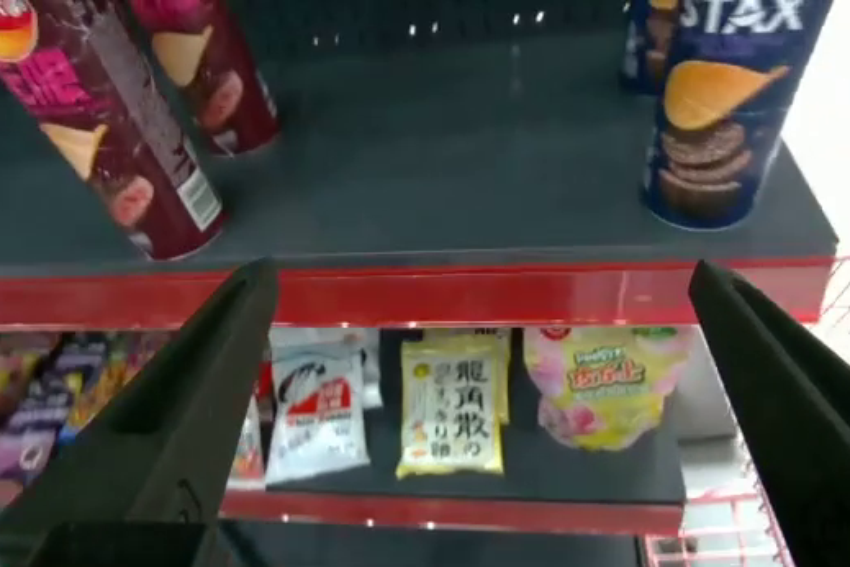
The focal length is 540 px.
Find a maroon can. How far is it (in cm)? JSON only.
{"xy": [54, 43], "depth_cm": 24.8}
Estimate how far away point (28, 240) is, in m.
0.400
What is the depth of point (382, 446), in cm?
70.0
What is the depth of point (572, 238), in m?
0.315
